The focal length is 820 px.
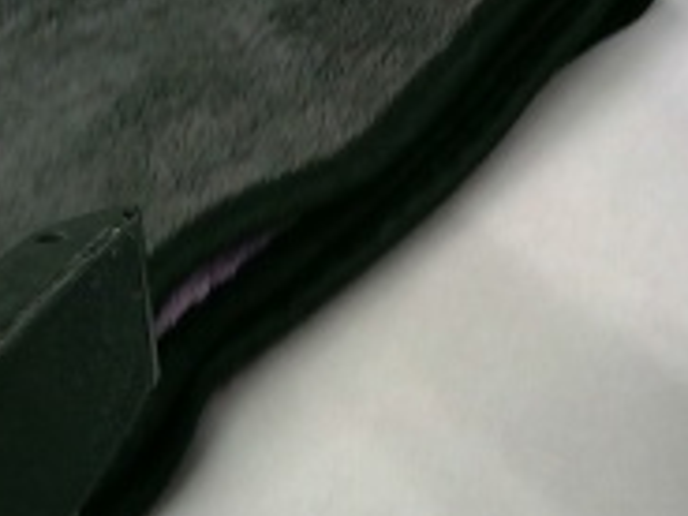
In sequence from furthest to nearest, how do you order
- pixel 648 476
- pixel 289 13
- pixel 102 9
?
1. pixel 102 9
2. pixel 289 13
3. pixel 648 476

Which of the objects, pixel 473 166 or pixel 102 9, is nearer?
pixel 473 166

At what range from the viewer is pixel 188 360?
0.519 ft

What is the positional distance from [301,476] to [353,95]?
7.3 cm

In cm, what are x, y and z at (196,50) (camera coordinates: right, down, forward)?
(-3.3, -4.7, 18.5)

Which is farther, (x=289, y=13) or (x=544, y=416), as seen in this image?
(x=289, y=13)

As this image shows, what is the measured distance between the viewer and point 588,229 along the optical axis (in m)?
0.152

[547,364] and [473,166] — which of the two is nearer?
[547,364]

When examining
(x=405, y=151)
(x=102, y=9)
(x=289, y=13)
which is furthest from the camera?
(x=102, y=9)

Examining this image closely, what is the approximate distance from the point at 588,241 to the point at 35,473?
10.8 cm

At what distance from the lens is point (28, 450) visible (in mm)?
73

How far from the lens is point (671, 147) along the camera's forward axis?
0.511 ft

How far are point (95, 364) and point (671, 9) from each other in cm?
14.9

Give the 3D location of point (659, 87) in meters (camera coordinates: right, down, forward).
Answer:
(0.067, -0.036, 0.164)

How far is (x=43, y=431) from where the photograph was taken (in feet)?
0.248

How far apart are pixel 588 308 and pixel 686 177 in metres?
0.034

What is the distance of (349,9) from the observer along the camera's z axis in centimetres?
17.5

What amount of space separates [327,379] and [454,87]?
6.1cm

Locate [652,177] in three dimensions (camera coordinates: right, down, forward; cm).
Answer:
(6.1, -1.6, 15.3)

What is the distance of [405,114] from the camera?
156 millimetres

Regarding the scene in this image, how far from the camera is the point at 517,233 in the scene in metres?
0.157

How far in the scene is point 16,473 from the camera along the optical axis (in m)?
0.072

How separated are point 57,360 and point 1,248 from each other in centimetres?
10.2
